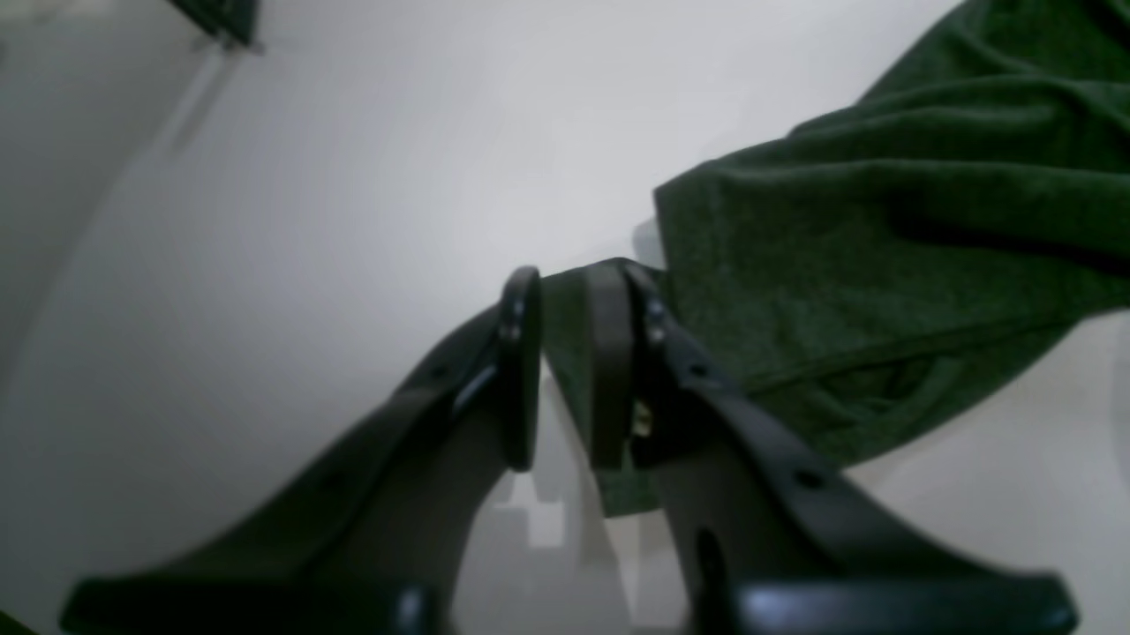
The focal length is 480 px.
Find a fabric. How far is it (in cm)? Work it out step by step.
Position in the image: (896, 245)
Edges: (864, 97), (1026, 366)
Size in the image = sqrt((1026 - 864)^2 + (366 - 97)^2) = 314 px
Physical size ≈ 10.1 cm
Depth = focal length * physical size / size in the image = 480 * 10.1 / 314 = 15.4 cm
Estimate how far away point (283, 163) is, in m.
0.23
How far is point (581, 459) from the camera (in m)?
0.18
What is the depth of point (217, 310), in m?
0.22
